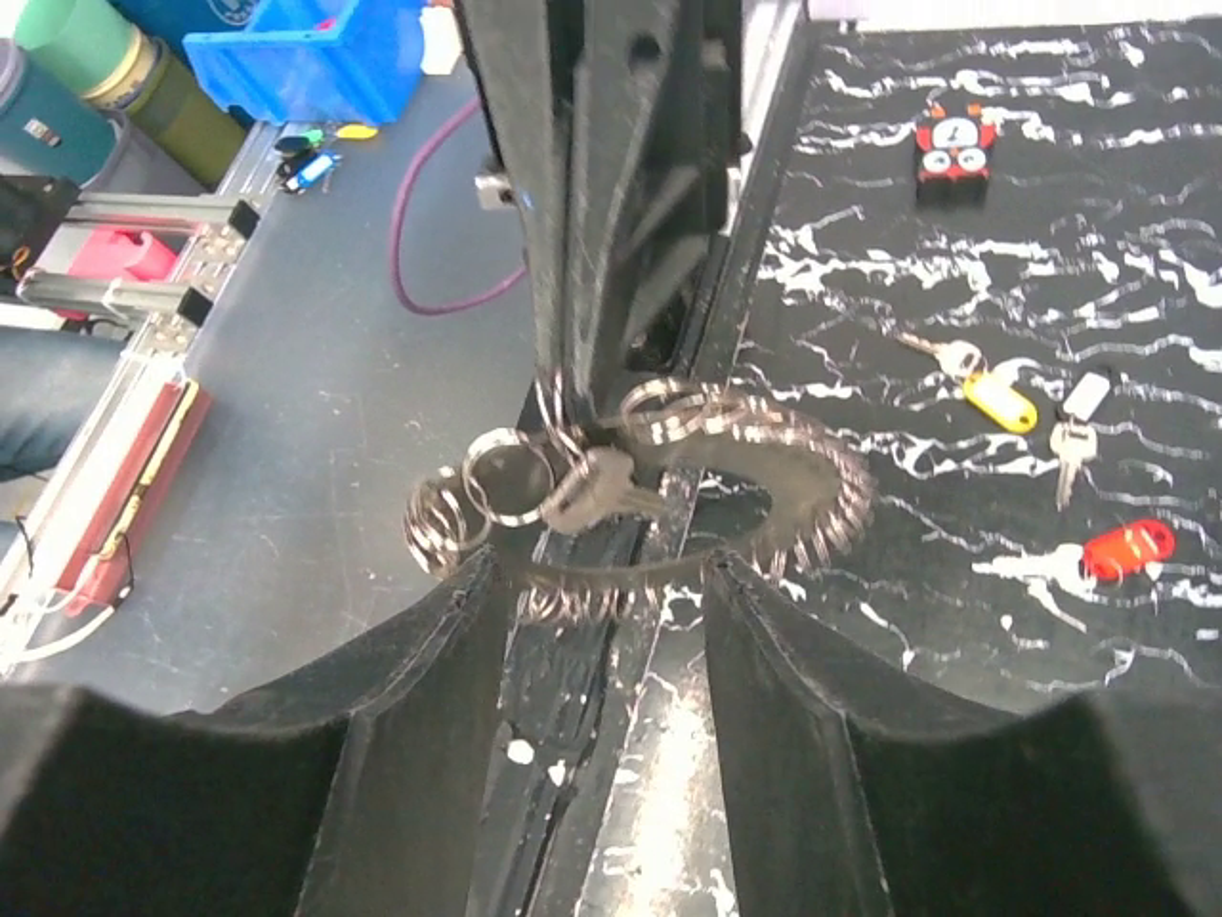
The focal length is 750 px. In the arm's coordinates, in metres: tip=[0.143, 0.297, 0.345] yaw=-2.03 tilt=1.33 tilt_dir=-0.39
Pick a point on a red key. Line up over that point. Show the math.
Red key: pixel (1121, 553)
Where the gripper would land: (764, 742)
Offset right in the image ≈ 0.207 m
Offset up in the image ≈ 0.091 m
Image right, in the arm's axes = (cos(yaw), sin(yaw)) = (cos(-2.03), sin(-2.03)) = (-0.443, -0.896)
Image up, in the arm's axes = (-sin(yaw), cos(yaw)) = (0.896, -0.443)
Move = offset right × image right + offset up × image up = 0.207 × (-0.443, -0.896) + 0.091 × (0.896, -0.443) = (-0.010, -0.226) m
Target = tip + move = (0.143, 0.297) + (-0.010, -0.226) = (0.133, 0.071) m
Distance to move = √((-0.010)² + (-0.226)²) = 0.226 m
Lined up to begin with (within 0.02 m)? 0.226 ≥ 0.02, so no
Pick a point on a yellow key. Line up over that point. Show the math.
Yellow key: pixel (990, 392)
Where the gripper would land: (764, 742)
Offset right in the image ≈ 0.161 m
Offset up in the image ≈ 0.202 m
Image right, in the arm's axes = (cos(yaw), sin(yaw)) = (cos(-2.03), sin(-2.03)) = (-0.443, -0.896)
Image up, in the arm's axes = (-sin(yaw), cos(yaw)) = (0.896, -0.443)
Move = offset right × image right + offset up × image up = 0.161 × (-0.443, -0.896) + 0.202 × (0.896, -0.443) = (0.110, -0.234) m
Target = tip + move = (0.143, 0.297) + (0.110, -0.234) = (0.253, 0.063) m
Distance to move = √(0.110² + (-0.234)²) = 0.259 m
Lined up to begin with (within 0.02 m)? 0.259 ≥ 0.02, so no
